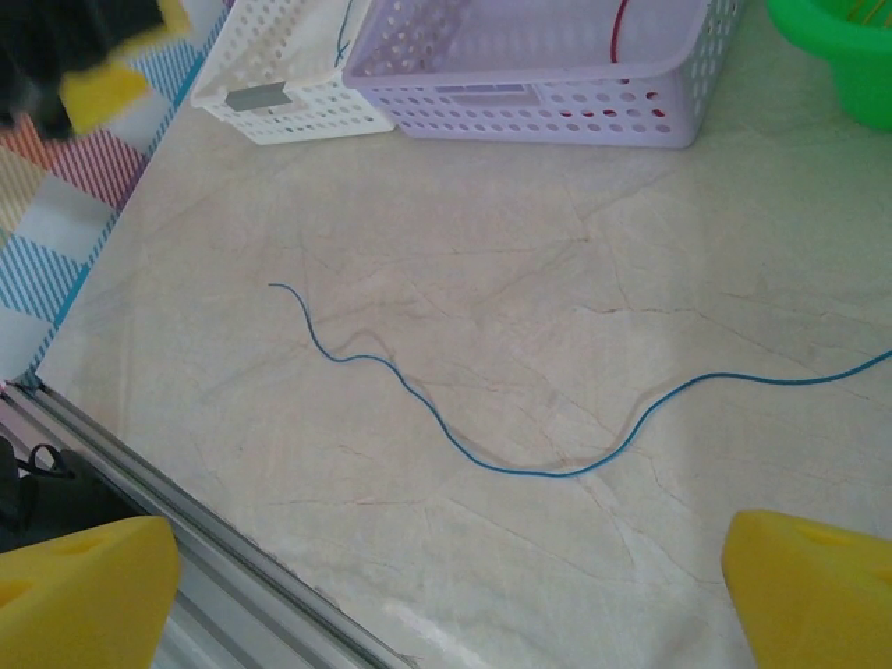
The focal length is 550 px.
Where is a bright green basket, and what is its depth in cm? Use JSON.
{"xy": [843, 31], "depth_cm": 21.9}
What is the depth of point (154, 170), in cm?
70.1
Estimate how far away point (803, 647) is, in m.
0.07
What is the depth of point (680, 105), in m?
0.30
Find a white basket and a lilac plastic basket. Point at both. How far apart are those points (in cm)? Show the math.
White basket: pixel (271, 101), depth ~ 46.3 cm
Lilac plastic basket: pixel (494, 75), depth ~ 33.9 cm
Difference across the image ~ 18.1 cm
Depth difference = 46.3 - 33.9 = 12.4 cm
Distance = sqrt(difference across the image**2 + depth difference**2) = sqrt(18.1**2 + 12.4**2) = 21.9 cm
